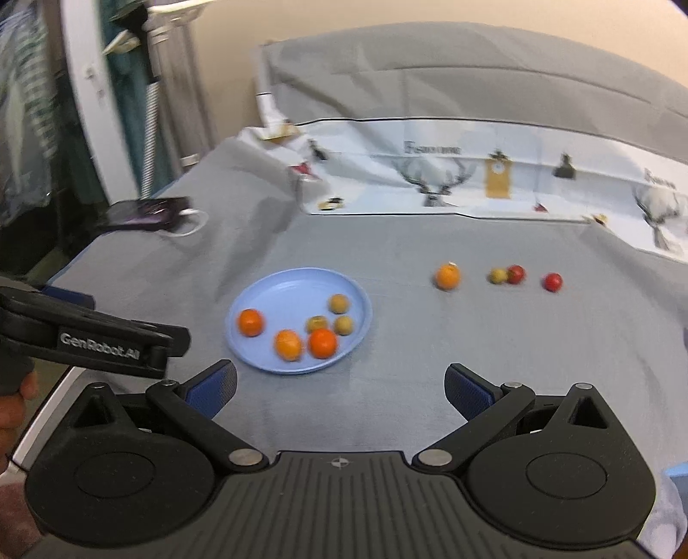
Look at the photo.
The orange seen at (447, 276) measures 42 mm across.
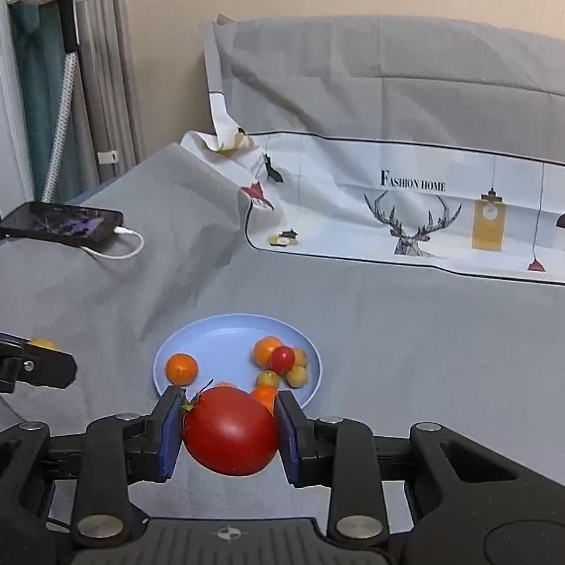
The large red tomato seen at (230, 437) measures 27 mm across.
